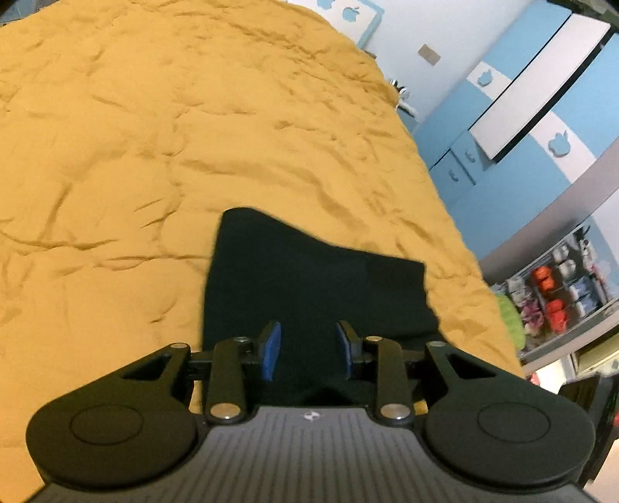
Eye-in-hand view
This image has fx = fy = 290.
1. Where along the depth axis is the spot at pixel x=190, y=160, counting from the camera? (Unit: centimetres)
33.3
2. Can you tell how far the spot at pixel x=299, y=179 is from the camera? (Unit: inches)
16.0
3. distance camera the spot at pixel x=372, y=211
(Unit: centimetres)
45.3
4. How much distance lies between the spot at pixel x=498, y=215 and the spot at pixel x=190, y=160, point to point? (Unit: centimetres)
152.0
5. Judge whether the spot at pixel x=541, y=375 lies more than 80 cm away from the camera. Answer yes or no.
Yes
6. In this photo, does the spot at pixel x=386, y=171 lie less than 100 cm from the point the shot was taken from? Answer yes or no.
Yes
